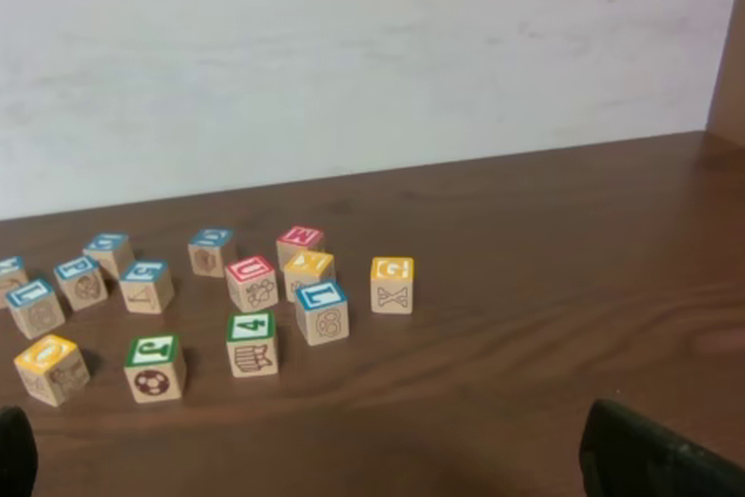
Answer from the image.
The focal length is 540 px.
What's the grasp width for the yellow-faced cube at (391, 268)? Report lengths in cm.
3.0 cm
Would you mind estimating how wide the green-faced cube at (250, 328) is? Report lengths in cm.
3.2 cm
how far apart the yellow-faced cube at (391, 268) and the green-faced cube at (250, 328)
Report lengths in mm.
115 mm
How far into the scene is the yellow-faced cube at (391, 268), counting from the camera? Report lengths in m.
0.395 m
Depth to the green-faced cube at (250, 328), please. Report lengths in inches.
13.8 in
